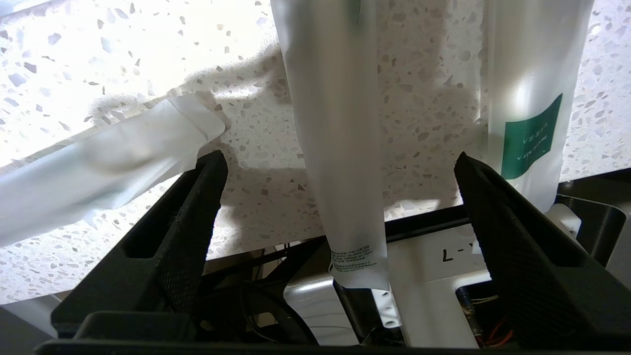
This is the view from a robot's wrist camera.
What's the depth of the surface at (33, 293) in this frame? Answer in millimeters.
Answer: Looking through the camera, the surface at (33, 293) is about 187 millimeters away.
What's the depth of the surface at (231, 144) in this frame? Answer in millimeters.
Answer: Looking through the camera, the surface at (231, 144) is about 134 millimeters away.
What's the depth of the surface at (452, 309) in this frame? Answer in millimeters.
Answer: Looking through the camera, the surface at (452, 309) is about 249 millimeters away.
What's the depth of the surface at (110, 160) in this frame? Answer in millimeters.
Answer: Looking through the camera, the surface at (110, 160) is about 127 millimeters away.
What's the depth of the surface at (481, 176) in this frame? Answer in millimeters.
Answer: Looking through the camera, the surface at (481, 176) is about 103 millimeters away.
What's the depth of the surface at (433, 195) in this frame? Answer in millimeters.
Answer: Looking through the camera, the surface at (433, 195) is about 156 millimeters away.
